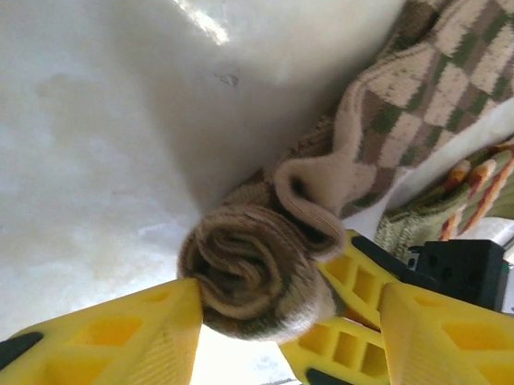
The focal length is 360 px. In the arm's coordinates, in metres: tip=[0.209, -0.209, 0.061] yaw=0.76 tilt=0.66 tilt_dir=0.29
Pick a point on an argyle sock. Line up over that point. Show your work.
Argyle sock: pixel (425, 90)
Going straight down, the gripper lands at: (289, 295)
Error right in the image ~ 0.082 m
Error up in the image ~ 0.020 m
Image right, in the arm's axes = (cos(yaw), sin(yaw)) = (cos(0.76), sin(0.76)) = (0.725, 0.689)
Image up, in the arm's axes = (-sin(yaw), cos(yaw)) = (-0.689, 0.725)
Move = error right * image right + error up * image up = 0.082 * (0.725, 0.689) + 0.020 * (-0.689, 0.725) = (0.046, 0.071) m
Goal = tip + move = (0.209, -0.209) + (0.046, 0.071) = (0.255, -0.138) m
Distance to move = sqrt(0.046**2 + 0.071**2) = 0.085 m
Lined up already (within 0.02 m)? 0.085 >= 0.02, so no
